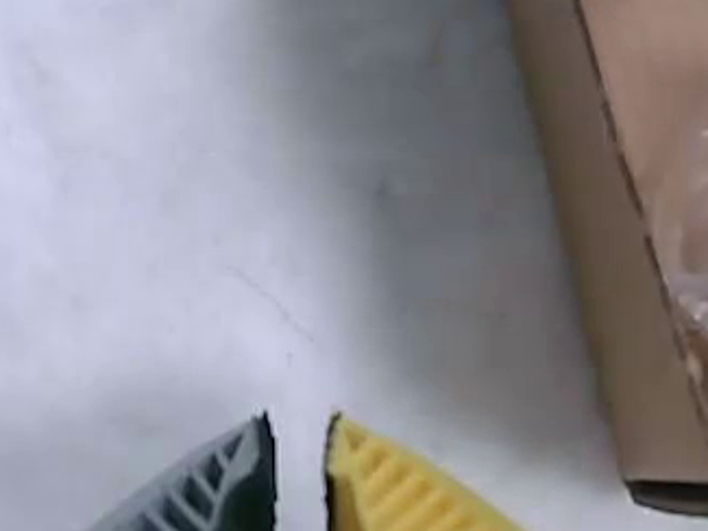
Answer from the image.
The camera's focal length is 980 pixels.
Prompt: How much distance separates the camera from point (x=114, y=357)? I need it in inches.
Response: 6.4

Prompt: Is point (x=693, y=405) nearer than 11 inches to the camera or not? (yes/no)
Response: yes

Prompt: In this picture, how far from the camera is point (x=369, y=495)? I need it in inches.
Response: 4.6

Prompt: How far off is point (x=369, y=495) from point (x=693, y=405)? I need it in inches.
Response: 1.6

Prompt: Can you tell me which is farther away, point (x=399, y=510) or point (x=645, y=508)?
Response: point (x=645, y=508)

